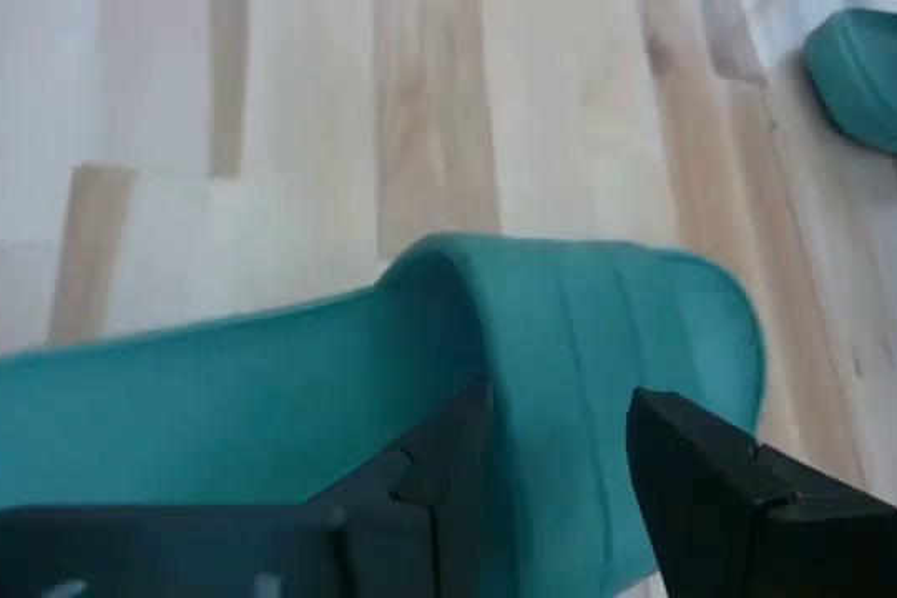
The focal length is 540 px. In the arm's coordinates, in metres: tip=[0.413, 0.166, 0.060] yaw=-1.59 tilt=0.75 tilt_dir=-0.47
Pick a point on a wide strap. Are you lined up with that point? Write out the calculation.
Wide strap: at (582, 334)
Where the gripper would land if lowered vertically: (536, 400)
Offset right in the picture ≈ 0.015 m
Offset up in the picture ≈ 0.017 m
Picture right, in the arm's axes = (cos(yaw), sin(yaw)) = (cos(-1.59), sin(-1.59)) = (-0.019, -1.000)
Picture up, in the arm's axes = (-sin(yaw), cos(yaw)) = (1.000, -0.019)
Move = offset right · picture right + offset up · picture up = 0.015 · (-0.019, -1.000) + 0.017 · (1.000, -0.019) = (0.017, -0.015) m
New position = tip + move = (0.413, 0.166) + (0.017, -0.015) = (0.430, 0.151) m
Distance to move = √(0.017² + (-0.015)²) = 0.023 m
Lined up (within 0.02 m)? 0.023 ≥ 0.02, so no
